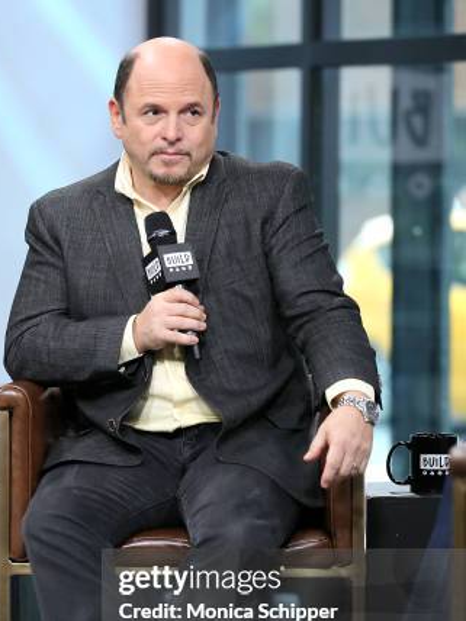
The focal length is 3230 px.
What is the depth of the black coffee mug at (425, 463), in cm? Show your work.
Edges: (386, 463), (448, 463)
Real span ≈ 12.4 cm
Span in pixels = 448 - 386 = 62 px
Distance = focal length · real span / span in pixels = 3230 · 12.4 / 62 = 646.0 cm
